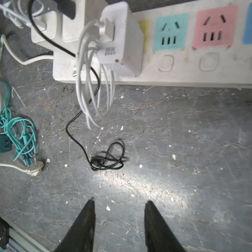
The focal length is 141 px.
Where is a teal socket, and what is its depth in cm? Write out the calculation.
Position in the image: (170, 32)
Endpoints: (155, 30), (186, 33)
Size in pixels = √((186 − 155)² + (33 − 30)²) = 31 px
True size ≈ 3.4 cm
Distance from the camera = focal length × true size / size in pixels = 141 × 3.4 / 31 = 15.5 cm
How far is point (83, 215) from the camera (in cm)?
7.9
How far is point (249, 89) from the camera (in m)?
0.153
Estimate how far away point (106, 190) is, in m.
0.243
